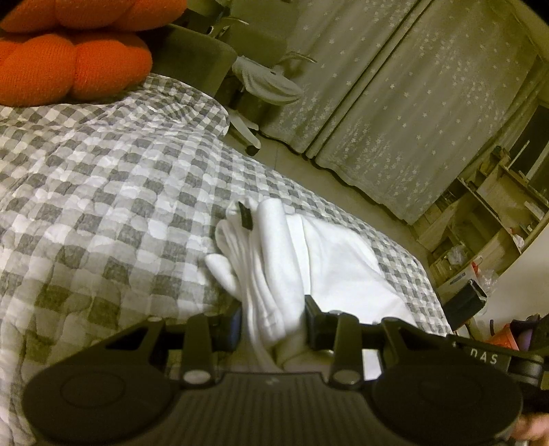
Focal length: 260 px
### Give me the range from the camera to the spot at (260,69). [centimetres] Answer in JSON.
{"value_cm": 102.0}

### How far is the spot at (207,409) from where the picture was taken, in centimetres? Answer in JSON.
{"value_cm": 4.9}

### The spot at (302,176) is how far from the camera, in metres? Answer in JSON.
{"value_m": 1.561}

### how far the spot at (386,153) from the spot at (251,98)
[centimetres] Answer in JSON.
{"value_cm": 104.2}

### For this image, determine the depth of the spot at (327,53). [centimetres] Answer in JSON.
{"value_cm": 131.8}

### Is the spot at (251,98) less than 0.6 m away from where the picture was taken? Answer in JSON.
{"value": false}

